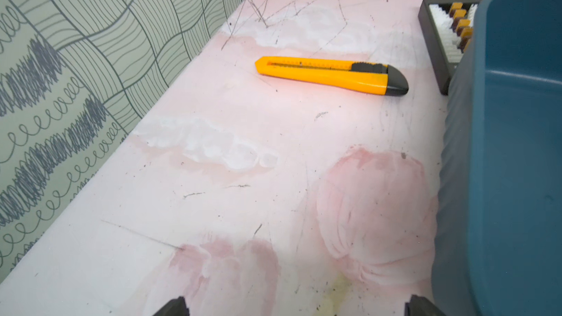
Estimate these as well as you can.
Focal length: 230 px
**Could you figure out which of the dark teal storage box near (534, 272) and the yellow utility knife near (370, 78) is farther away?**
The yellow utility knife.

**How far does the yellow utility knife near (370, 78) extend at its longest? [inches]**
6.1 inches.

